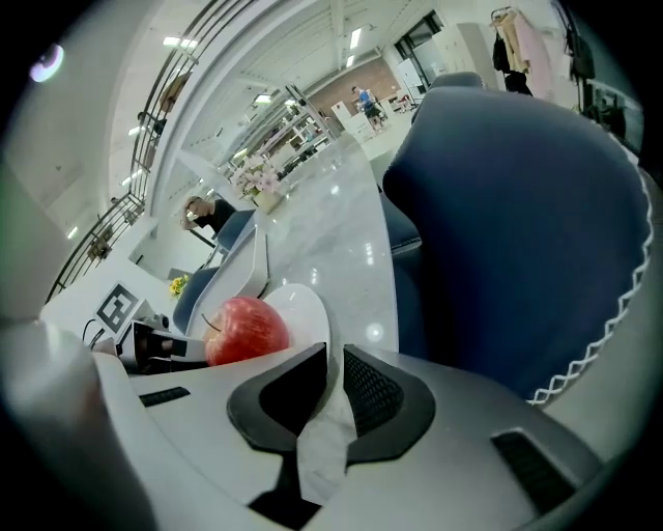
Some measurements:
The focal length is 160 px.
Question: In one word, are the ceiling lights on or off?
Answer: On

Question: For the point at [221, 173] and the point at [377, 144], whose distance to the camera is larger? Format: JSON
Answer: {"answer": "point at [377, 144]"}

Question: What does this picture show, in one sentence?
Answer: It shows a robot gripper close to a red apple beside a white plate on a shiny table in a bright indoor space.

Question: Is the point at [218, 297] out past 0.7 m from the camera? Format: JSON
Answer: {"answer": false}

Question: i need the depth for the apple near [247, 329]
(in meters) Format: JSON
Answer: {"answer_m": 0.12}

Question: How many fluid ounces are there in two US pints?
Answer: Two US pints equal 32 US fluid ounces.

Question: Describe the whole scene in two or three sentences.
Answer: A wide, round-edged view shows a gripper in front of a long, glossy pale table with fruit and a white plate on it. Dark blue chairs stand along the table, and flowers and a seated person in dark clothing are further along. The bright, white room beyond has ceiling lights, a railing and clothes hanging in the background.

